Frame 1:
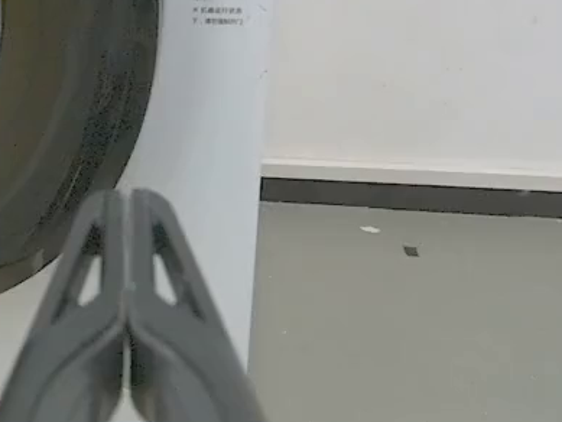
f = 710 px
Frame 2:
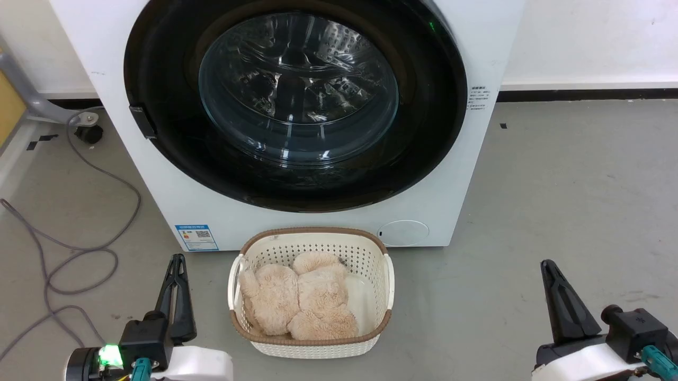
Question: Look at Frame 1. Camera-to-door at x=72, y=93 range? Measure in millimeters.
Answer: Roughly 391 mm from the viewpoint.

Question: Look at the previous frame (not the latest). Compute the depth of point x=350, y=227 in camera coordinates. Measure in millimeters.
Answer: Depth: 1035 mm.

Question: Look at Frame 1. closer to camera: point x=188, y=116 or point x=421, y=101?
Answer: Pretty sure it's point x=188, y=116.

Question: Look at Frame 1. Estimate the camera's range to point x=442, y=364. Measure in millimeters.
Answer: That's 829 mm.

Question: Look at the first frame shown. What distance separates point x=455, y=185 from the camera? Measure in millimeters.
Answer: I'd estimate 1041 mm.

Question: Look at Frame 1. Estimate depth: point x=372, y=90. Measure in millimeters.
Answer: 953 mm.

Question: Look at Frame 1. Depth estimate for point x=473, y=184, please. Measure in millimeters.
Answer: Depth: 1038 mm.

